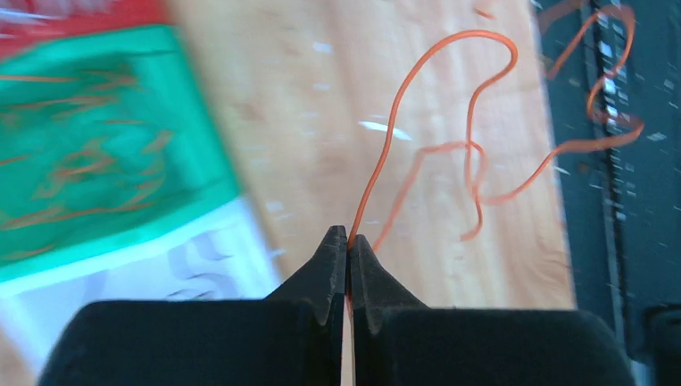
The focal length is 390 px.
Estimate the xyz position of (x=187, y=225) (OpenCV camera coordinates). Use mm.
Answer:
(-99, 21, 253)

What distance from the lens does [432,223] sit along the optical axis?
299mm

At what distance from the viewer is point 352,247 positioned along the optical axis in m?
0.122

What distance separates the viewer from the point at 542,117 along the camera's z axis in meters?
0.263

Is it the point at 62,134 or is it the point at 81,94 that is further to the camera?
the point at 62,134

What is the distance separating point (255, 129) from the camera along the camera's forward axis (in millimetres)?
291

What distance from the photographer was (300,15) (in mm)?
261

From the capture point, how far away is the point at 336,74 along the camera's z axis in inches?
10.66

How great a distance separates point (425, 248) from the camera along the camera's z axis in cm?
30.6

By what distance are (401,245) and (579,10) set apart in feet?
0.665

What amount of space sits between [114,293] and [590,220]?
0.407 metres

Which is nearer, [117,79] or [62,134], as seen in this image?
[117,79]

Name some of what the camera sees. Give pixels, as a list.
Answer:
- thin orange cable [425,57]

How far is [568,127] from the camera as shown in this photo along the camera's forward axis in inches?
10.80

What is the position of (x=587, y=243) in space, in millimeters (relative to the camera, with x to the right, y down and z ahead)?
(192, 39, 292)

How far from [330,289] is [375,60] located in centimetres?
21.1

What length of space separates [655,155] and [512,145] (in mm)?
98
